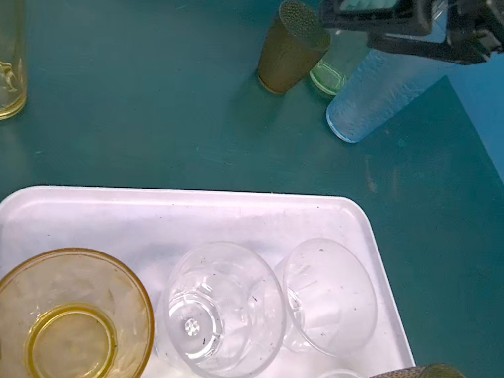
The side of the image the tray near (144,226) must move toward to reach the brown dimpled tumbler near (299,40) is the right.
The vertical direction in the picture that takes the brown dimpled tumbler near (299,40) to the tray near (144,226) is down.
